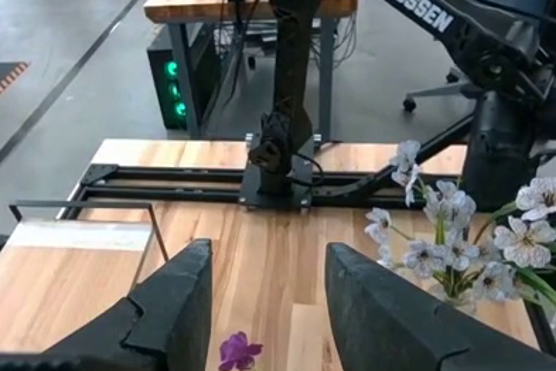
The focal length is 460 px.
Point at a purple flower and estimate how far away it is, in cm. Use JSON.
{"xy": [241, 351], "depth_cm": 35.5}
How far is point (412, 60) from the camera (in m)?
2.829
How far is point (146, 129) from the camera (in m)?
2.560
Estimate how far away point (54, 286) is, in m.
0.545
